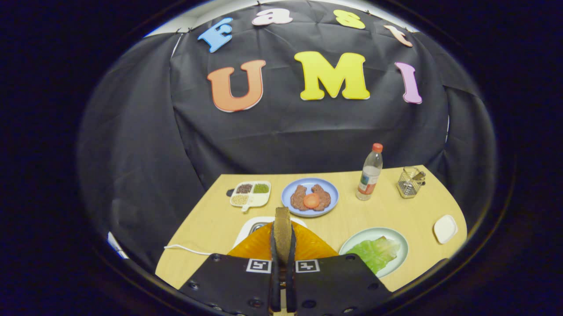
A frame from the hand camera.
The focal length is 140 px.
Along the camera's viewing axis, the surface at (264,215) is 46 centimeters out.
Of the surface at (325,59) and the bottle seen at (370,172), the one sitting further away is the surface at (325,59).
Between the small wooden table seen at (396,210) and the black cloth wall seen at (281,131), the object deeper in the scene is the black cloth wall.
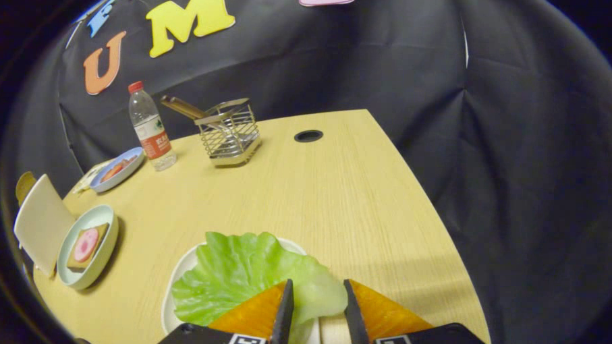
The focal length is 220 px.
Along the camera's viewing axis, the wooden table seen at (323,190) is 27 centimeters out.
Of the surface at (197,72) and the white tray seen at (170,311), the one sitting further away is the surface at (197,72).
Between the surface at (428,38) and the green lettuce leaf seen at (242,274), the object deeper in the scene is the surface at (428,38).
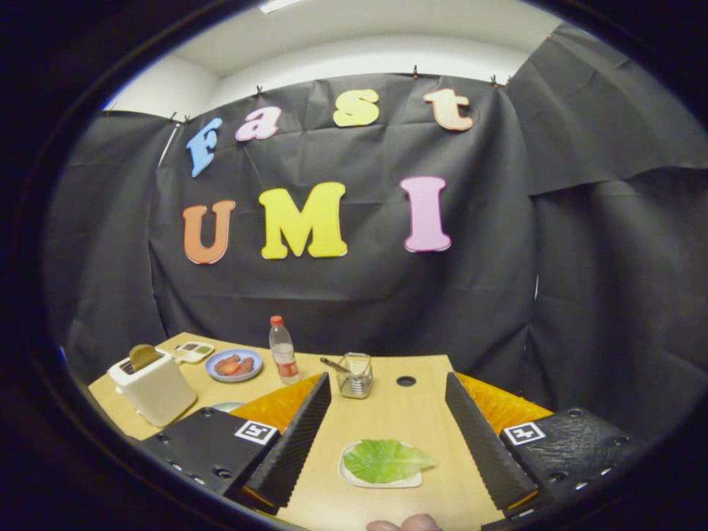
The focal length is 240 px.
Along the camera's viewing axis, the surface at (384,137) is 80 centimeters out.
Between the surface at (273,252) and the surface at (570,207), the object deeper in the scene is the surface at (273,252).
